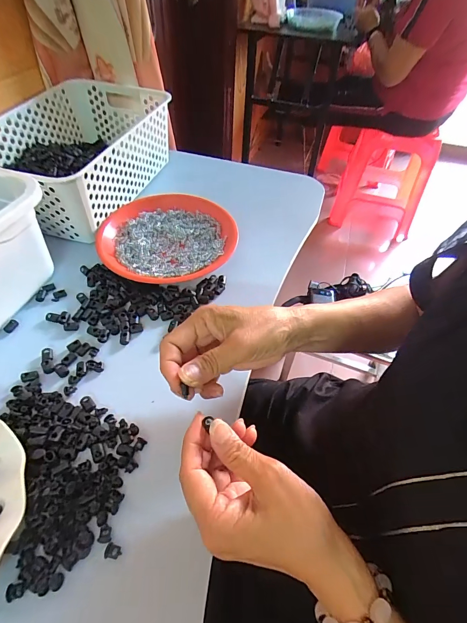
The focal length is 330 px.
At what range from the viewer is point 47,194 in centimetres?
41.2

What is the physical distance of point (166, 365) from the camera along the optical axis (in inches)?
10.58

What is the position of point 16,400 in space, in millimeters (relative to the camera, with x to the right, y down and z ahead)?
(-214, 87, 323)

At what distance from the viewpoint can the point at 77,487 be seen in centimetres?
27.1

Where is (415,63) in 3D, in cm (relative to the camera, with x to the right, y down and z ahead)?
(56.9, -77.6, 102.2)

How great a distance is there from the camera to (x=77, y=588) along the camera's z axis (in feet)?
0.765

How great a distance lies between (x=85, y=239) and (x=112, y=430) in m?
0.291

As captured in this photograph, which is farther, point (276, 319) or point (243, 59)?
point (243, 59)

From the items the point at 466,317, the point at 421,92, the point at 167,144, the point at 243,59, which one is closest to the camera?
the point at 466,317

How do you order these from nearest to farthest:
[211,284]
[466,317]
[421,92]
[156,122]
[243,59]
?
1. [466,317]
2. [211,284]
3. [156,122]
4. [421,92]
5. [243,59]

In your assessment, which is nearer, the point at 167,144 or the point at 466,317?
the point at 466,317

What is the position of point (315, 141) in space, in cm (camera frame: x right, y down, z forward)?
(42.6, -88.8, 171.1)

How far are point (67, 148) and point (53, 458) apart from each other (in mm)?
461

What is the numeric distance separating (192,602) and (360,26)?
1.731m

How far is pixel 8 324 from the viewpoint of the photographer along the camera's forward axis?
382 millimetres

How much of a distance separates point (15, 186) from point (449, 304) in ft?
1.636

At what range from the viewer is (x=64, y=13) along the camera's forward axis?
498mm

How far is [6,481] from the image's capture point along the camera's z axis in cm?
26.4

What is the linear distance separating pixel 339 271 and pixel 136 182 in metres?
1.206

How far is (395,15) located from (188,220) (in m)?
1.270

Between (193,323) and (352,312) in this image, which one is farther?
(352,312)

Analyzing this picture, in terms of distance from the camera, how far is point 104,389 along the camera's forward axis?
336 millimetres

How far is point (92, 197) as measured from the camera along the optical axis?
1.451 feet
